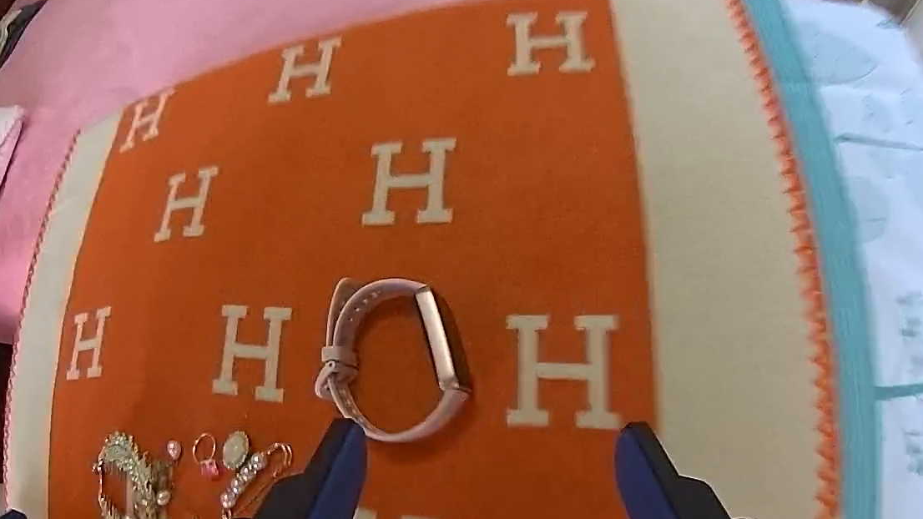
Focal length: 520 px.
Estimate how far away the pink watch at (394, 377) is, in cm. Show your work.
True span ≈ 6.4 cm
Endpoints: (382, 440), (413, 281)
Span in pixels = √((413 − 382)² + (440 − 281)²) = 162 px
Depth = focal length × true span ÷ span in pixels = 520 × 6.4 ÷ 162 = 20.5 cm
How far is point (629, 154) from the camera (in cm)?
21.1
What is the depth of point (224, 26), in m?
0.517
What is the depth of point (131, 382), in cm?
23.0
